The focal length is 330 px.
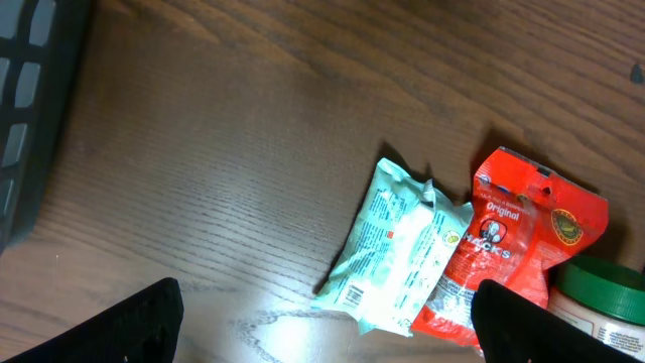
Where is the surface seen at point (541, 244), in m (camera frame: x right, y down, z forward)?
(0.155, 0.045, 0.233)

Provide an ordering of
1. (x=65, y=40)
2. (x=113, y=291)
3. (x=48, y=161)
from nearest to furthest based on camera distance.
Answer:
(x=65, y=40) → (x=48, y=161) → (x=113, y=291)

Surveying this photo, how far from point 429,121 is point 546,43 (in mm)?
104

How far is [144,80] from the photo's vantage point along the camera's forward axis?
23.6cm

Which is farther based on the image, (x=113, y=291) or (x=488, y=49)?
(x=113, y=291)

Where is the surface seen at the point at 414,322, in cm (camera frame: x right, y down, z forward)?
(7.1, 11.2, 26.0)

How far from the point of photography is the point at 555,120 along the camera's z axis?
0.255m

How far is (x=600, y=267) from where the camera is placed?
248mm

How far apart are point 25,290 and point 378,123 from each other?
12.31 inches

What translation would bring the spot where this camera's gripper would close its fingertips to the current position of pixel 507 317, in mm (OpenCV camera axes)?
(45, -1, -17)

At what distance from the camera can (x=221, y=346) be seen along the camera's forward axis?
28.0 centimetres

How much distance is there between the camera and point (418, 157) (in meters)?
0.255

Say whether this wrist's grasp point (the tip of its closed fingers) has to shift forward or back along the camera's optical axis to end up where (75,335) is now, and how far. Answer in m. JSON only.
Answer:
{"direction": "back", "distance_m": 0.032}

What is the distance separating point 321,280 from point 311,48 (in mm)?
182

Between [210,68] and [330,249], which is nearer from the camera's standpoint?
[210,68]

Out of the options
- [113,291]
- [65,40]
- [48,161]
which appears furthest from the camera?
[113,291]

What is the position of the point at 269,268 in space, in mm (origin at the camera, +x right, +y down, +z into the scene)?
(-45, 71, 268)

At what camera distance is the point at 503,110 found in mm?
251

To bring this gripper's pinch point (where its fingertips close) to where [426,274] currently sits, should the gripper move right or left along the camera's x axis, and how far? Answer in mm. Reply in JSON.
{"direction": "right", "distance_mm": 76}

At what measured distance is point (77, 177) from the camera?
24.7 cm

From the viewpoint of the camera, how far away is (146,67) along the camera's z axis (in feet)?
0.767

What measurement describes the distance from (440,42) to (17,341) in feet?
1.363

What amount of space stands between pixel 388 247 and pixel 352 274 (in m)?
0.035

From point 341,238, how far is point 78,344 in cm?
21.3

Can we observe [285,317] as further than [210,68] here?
Yes

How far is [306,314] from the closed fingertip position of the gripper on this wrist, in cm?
19.8

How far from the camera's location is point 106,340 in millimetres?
67
